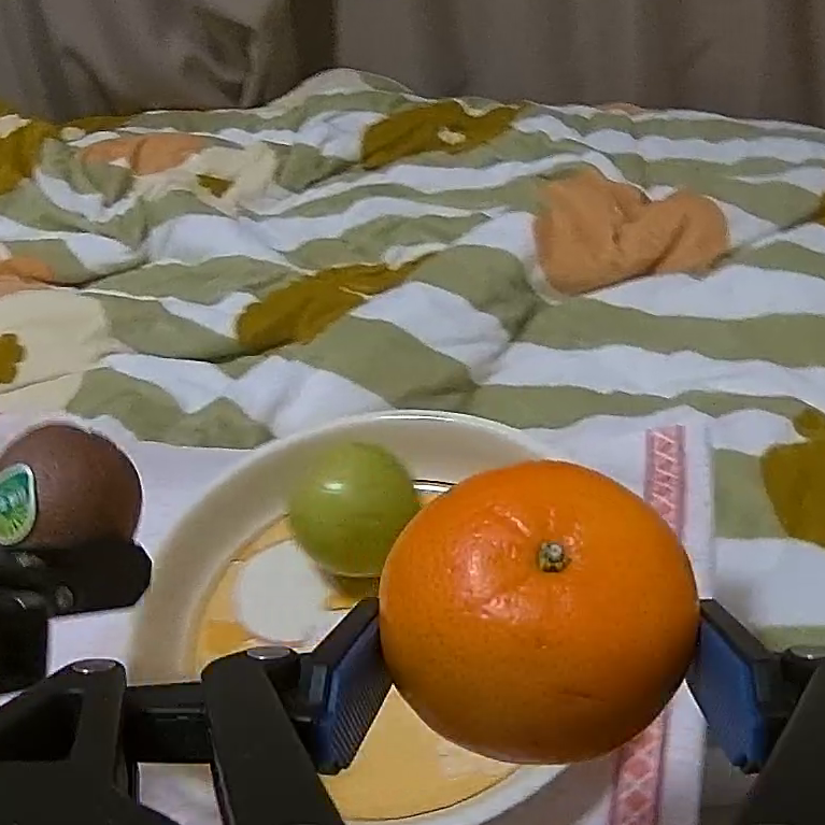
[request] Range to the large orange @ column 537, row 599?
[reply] 114 mm.
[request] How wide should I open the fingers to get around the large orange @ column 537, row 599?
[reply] 50 mm.
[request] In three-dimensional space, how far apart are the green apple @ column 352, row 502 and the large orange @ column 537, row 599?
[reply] 202 mm.
